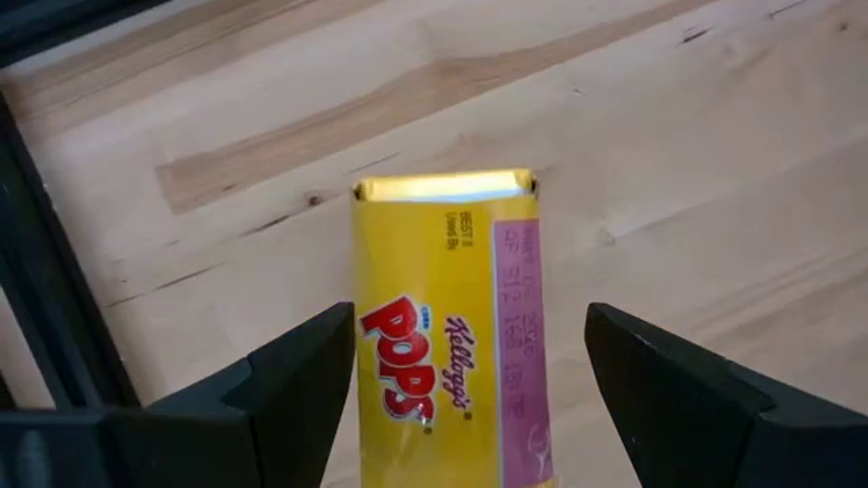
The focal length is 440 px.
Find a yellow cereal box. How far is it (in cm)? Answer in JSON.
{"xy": [453, 404], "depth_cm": 8.6}
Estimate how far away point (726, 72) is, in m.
0.211
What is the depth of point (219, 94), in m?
0.207
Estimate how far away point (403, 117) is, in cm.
20.9
